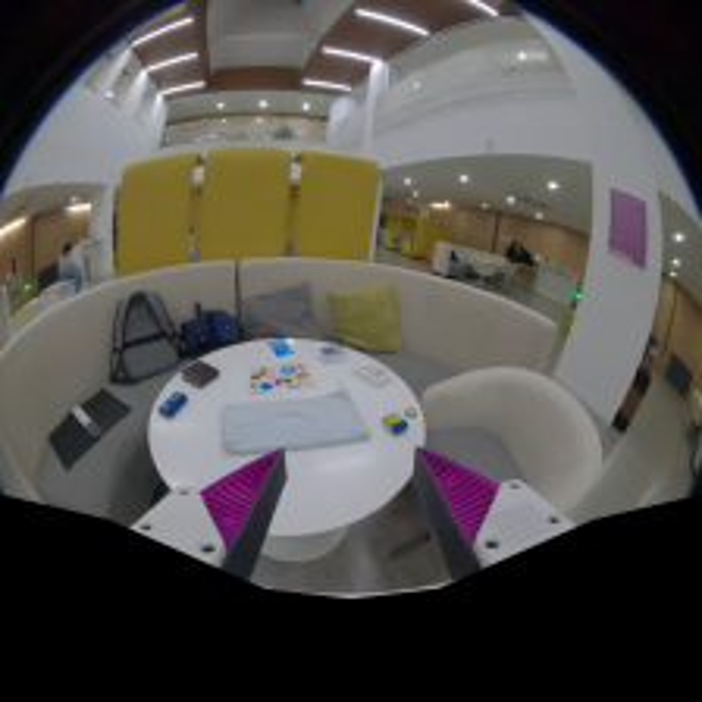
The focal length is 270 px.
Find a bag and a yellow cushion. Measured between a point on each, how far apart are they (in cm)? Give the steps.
Bag: at (145, 333), depth ≈ 114.3 cm
Yellow cushion: at (368, 318), depth ≈ 163.1 cm
Offset in the image plane ≈ 119.2 cm
Depth offset = 163.1 − 114.3 = 48.8 cm
Straight-line distance = √(offset in the image plane² + depth offset²) = √(119.2² + 48.8²) = 128.8 cm
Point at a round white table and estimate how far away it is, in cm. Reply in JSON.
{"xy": [205, 462], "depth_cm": 53.3}
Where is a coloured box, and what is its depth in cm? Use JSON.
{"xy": [280, 346], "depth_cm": 106.9}
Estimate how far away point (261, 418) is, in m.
0.69
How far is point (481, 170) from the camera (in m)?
3.77
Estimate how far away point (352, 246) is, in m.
1.87
